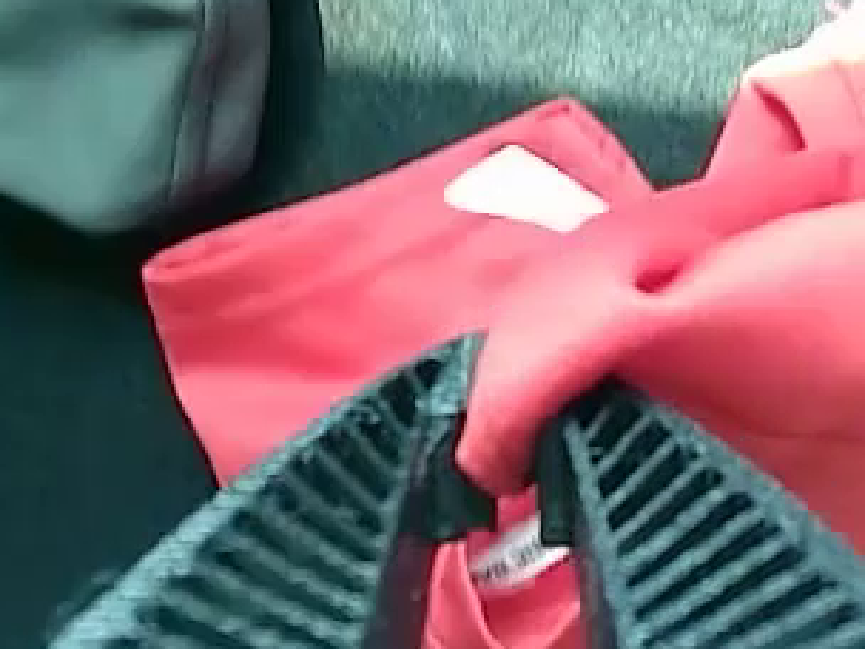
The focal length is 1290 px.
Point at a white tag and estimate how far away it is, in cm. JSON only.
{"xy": [519, 186], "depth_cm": 26.2}
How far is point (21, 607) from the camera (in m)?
0.290
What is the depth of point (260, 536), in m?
0.104
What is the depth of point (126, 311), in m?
0.294
